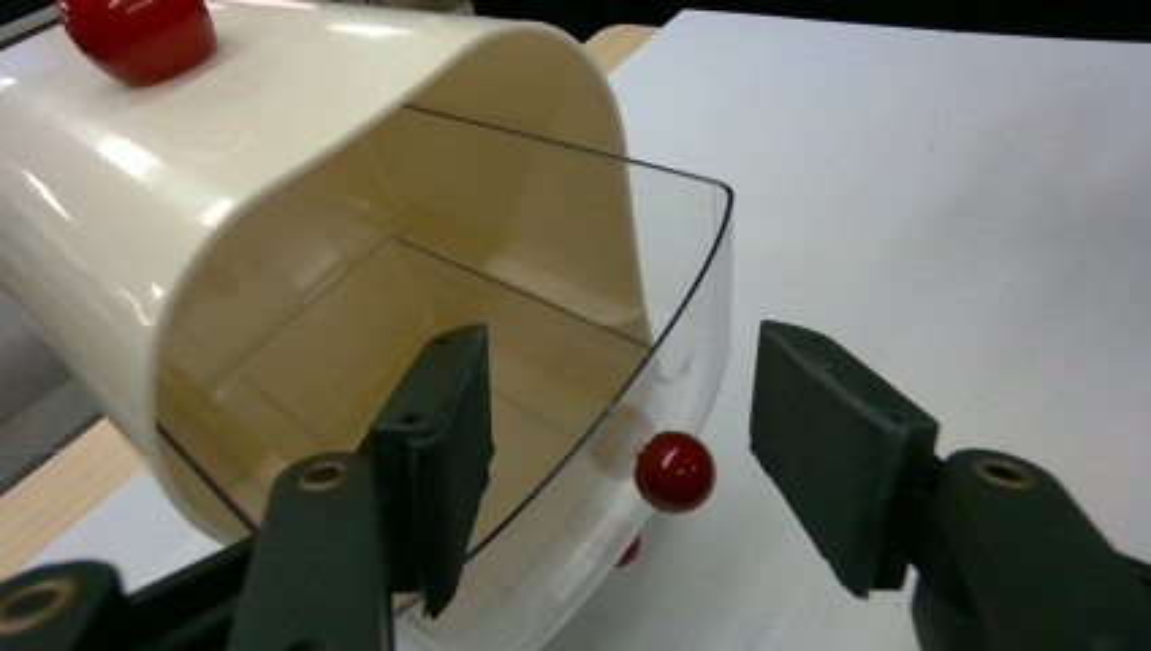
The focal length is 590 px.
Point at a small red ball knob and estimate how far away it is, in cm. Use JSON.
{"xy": [674, 476], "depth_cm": 9.7}
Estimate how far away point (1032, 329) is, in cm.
28.3
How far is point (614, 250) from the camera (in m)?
0.18
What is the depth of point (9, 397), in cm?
134.2
